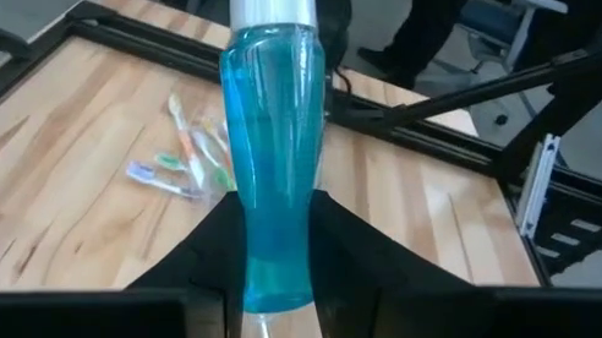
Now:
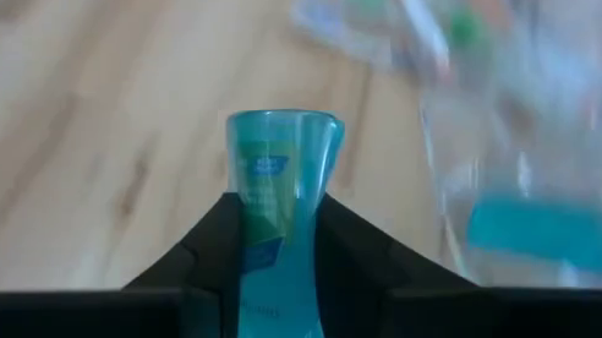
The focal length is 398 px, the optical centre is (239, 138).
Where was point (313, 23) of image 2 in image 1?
[140, 175]
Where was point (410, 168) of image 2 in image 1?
hidden
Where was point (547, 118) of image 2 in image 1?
hidden
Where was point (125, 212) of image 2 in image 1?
[20, 270]
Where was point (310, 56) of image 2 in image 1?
[134, 192]
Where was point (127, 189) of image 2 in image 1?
[23, 258]
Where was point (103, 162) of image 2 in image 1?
[11, 246]
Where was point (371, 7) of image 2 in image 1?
[174, 166]
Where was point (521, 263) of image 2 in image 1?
hidden
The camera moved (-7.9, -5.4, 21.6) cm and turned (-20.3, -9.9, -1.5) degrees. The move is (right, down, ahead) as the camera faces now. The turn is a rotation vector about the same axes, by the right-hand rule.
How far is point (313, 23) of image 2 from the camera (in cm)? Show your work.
In image 1: (140, 175)
Lens distortion: small
Corrected for the turn = (140, 175) rotated by (20.3, 9.9, 1.5) degrees = (210, 30)
Disparity in x = 210 - 313 = -103 px
Pixels from centre = 210 - 239 = -29 px
Depth = (focal length × move right - pixels from centre × move ahead) / disparity = (398 × (-7.9) - (-29) × 21.6) / (-103) = (-3144.2 - (-626.4)) / (-103) = -2517.8 / (-103) = 24.4 cm
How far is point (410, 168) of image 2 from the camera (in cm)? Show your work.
In image 1: hidden, so can't triangulate
Estimated depth ≈ 20.8 cm
